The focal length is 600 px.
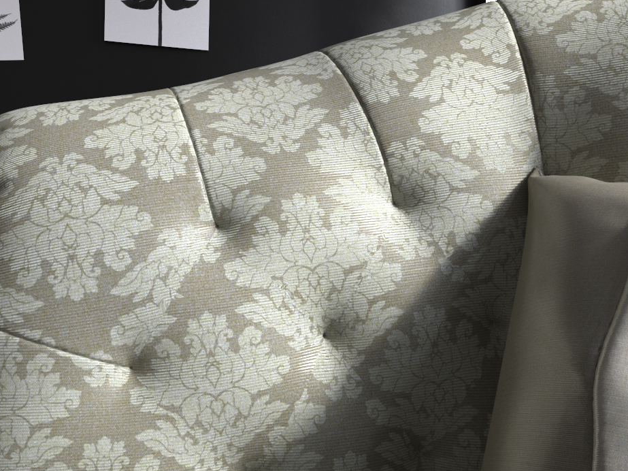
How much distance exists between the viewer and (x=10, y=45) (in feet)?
7.60

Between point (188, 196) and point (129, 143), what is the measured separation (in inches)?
3.6

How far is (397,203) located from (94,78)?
78.8 inches

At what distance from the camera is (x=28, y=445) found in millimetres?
593

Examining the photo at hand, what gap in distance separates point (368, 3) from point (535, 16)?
2.04 metres

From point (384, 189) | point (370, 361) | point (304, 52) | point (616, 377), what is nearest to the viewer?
point (616, 377)

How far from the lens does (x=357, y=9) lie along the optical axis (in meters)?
2.67

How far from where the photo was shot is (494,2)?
86 centimetres

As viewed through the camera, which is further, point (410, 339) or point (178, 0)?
point (178, 0)

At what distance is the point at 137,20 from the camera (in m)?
2.42

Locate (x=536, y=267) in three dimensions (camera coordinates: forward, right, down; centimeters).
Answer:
(59, 22, 3)

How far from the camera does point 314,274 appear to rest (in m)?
0.68

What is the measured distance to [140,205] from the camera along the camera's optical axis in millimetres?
654

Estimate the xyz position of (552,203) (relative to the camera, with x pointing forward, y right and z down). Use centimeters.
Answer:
(63, 25, -3)

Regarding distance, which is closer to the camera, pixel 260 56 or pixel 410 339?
pixel 410 339

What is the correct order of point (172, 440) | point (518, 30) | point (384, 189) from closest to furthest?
point (172, 440) < point (384, 189) < point (518, 30)

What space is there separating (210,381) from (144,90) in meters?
2.04

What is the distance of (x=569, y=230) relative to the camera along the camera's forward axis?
579 mm

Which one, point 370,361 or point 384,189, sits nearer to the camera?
point 370,361

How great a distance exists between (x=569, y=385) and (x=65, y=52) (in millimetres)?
2380

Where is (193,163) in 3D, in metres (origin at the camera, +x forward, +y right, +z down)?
(0.69, -0.14, -0.08)

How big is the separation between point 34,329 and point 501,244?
0.52 meters

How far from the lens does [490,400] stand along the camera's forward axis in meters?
0.69
